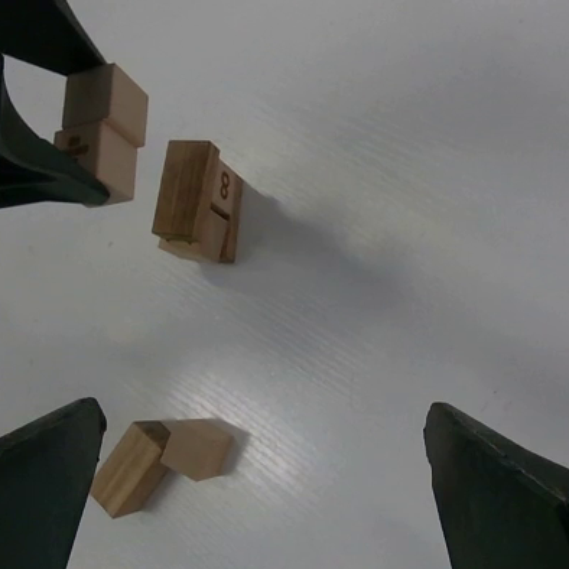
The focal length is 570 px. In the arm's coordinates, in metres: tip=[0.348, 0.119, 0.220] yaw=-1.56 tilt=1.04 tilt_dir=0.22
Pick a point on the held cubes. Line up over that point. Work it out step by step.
Held cubes: pixel (104, 127)
Where the gripper would land: (395, 416)
Gap right in the picture ≈ -0.113 m
Gap up in the picture ≈ 0.137 m
Picture right, in the arm's axes = (cos(yaw), sin(yaw)) = (cos(-1.56), sin(-1.56)) = (0.011, -1.000)
Picture up, in the arm's axes = (-sin(yaw), cos(yaw)) = (1.000, 0.011)
Move = gap right * picture right + gap up * picture up = -0.113 * (0.011, -1.000) + 0.137 * (1.000, 0.011) = (0.136, 0.115) m
New position = tip + move = (0.348, 0.119) + (0.136, 0.115) = (0.484, 0.234) m
Distance to move = sqrt(0.136^2 + 0.115^2) = 0.178 m
Lined up to begin with (within 0.02 m)? 0.178 >= 0.02, so no
